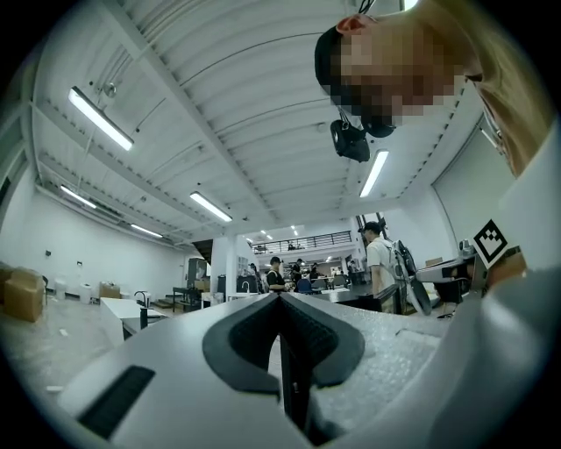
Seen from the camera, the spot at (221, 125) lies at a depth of 55 in.
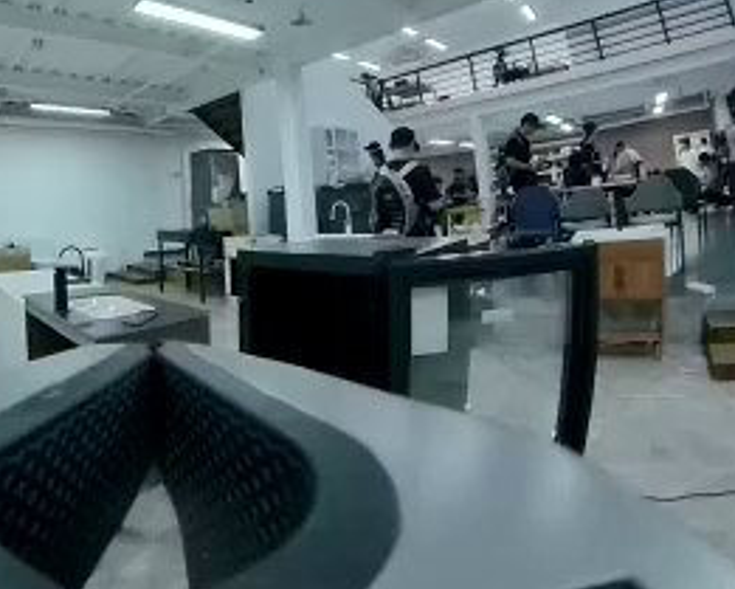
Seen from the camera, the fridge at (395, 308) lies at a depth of 29 in.
